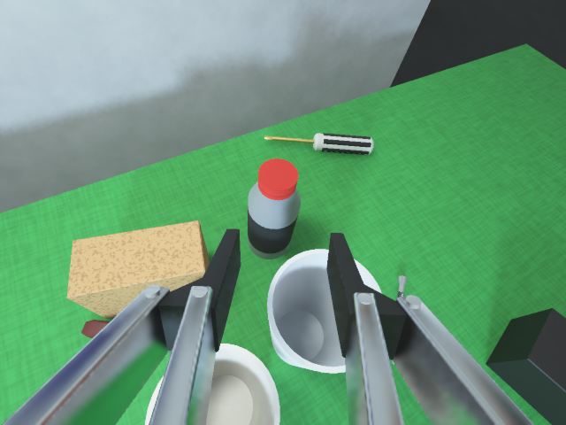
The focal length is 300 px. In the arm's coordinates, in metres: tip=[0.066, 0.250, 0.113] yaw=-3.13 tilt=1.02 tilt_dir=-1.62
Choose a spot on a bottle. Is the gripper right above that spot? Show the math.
Bottle: at (272, 209)
Going straight down, the gripper lands at: (275, 281)
Error right in the picture: about -0.003 m
Error up in the picture: about 0.065 m
Picture right, in the arm's axes = (cos(yaw), sin(yaw)) = (cos(-3.13), sin(-3.13)) = (-1.000, -0.012)
Picture up, in the arm's axes = (-sin(yaw), cos(yaw)) = (0.012, -1.000)
Move = error right * picture right + error up * picture up = -0.003 * (-1.000, -0.012) + 0.065 * (0.012, -1.000) = (0.004, -0.065) m
New position = tip + move = (0.066, 0.250) + (0.004, -0.065) = (0.070, 0.185) m
Length of the move = sqrt(0.004^2 + (-0.065)^2) = 0.065 m
Lined up (within 0.02 m)? 0.065 >= 0.02, so no
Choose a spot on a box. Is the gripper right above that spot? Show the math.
Box: at (134, 265)
Going straight down, the gripper lands at: (275, 281)
Error right in the picture: about -0.101 m
Error up in the picture: about 0.019 m
Picture right, in the arm's axes = (cos(yaw), sin(yaw)) = (cos(-3.13), sin(-3.13)) = (-1.000, -0.012)
Picture up, in the arm's axes = (-sin(yaw), cos(yaw)) = (0.012, -1.000)
Move = error right * picture right + error up * picture up = -0.101 * (-1.000, -0.012) + 0.019 * (0.012, -1.000) = (0.101, -0.018) m
New position = tip + move = (0.066, 0.250) + (0.101, -0.018) = (0.167, 0.232) m
Length of the move = sqrt(0.101^2 + (-0.018)^2) = 0.103 m
Lined up (within 0.02 m)? 0.103 >= 0.02, so no
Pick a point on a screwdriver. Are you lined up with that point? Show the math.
Screwdriver: at (335, 142)
Going straight down, the gripper lands at: (275, 281)
Error right in the picture: about 0.072 m
Error up in the picture: about 0.213 m
Picture right, in the arm's axes = (cos(yaw), sin(yaw)) = (cos(-3.13), sin(-3.13)) = (-1.000, -0.012)
Picture up, in the arm's axes = (-sin(yaw), cos(yaw)) = (0.012, -1.000)
Move = error right * picture right + error up * picture up = 0.072 * (-1.000, -0.012) + 0.213 * (0.012, -1.000) = (-0.069, -0.214) m
New position = tip + move = (0.066, 0.250) + (-0.069, -0.214) = (-0.003, 0.036) m
Length of the move = sqrt((-0.069)^2 + (-0.214)^2) = 0.225 m
Lined up (within 0.02 m)? 0.225 >= 0.02, so no
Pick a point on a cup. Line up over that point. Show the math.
Cup: at (307, 312)
Going straight down, the gripper lands at: (275, 281)
Error right in the picture: about 0.039 m
Error up in the picture: about 0.009 m, after correcting for the viewing angle (in raw pixels, the point is below the landing spot)
Picture right, in the arm's axes = (cos(yaw), sin(yaw)) = (cos(-3.13), sin(-3.13)) = (-1.000, -0.012)
Picture up, in the arm's axes = (-sin(yaw), cos(yaw)) = (0.012, -1.000)
Move = error right * picture right + error up * picture up = 0.039 * (-1.000, -0.012) + 0.009 * (0.012, -1.000) = (-0.039, -0.009) m
New position = tip + move = (0.066, 0.250) + (-0.039, -0.009) = (0.027, 0.241) m
Length of the move = sqrt((-0.039)^2 + (-0.009)^2) = 0.040 m
Lined up before the move (within 0.02 m)? 0.040 >= 0.02, so no
